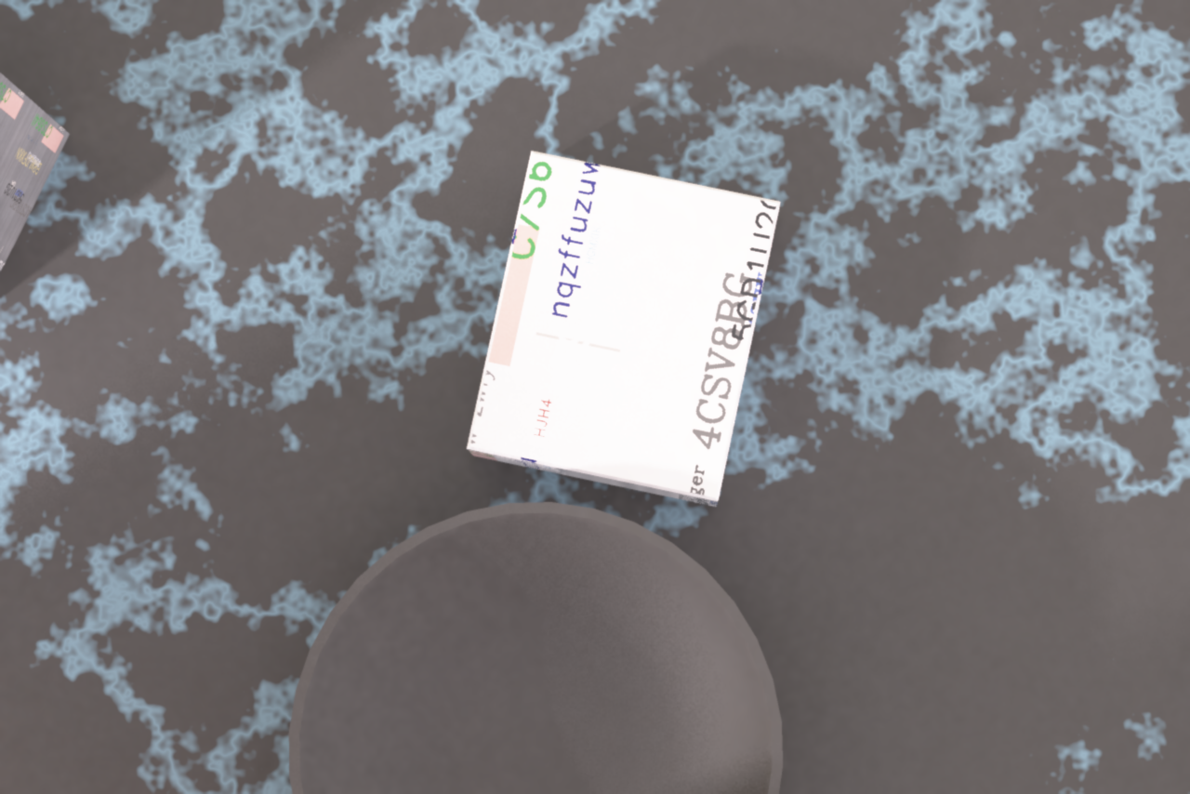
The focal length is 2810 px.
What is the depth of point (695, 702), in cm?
80.8
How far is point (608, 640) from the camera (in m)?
0.815
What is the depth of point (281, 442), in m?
0.828
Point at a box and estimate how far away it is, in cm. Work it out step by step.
Location: (623, 328)
Edges: (591, 480), (654, 175)
Size in pixels = √((654 − 591)² + (480 − 175)²) = 311 px
Real size ≈ 8.9 cm
Distance from the camera = focal length × real size / size in pixels = 2810 × 8.9 / 311 = 80.4 cm
